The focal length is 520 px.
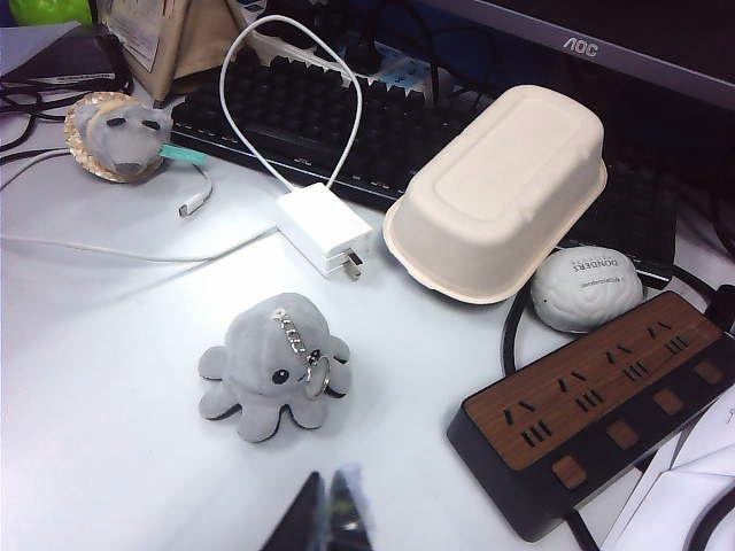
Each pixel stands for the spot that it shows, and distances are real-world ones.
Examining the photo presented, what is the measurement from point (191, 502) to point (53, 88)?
17.38 inches

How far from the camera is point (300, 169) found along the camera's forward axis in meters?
0.438

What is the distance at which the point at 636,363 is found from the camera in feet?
1.030

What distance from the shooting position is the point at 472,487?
0.287m

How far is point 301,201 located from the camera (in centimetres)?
39.3

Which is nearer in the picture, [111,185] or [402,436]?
[402,436]

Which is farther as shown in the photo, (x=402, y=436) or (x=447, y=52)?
(x=447, y=52)

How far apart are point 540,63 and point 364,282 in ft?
1.025

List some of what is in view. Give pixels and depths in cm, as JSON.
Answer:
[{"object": "worktop", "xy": [105, 380], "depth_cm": 30.9}]

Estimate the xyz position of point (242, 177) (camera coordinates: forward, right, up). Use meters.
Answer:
(0.455, -0.114, 0.084)

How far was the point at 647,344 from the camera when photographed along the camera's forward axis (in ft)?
1.065

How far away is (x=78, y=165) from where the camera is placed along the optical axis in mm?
441

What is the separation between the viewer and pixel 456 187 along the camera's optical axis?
34.6 centimetres

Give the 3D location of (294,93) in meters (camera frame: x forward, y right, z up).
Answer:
(0.488, -0.074, 0.168)

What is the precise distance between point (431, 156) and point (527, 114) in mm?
87

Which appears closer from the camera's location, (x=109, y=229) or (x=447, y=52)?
(x=109, y=229)

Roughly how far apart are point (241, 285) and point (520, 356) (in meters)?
0.199

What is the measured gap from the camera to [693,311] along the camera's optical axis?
0.351 meters
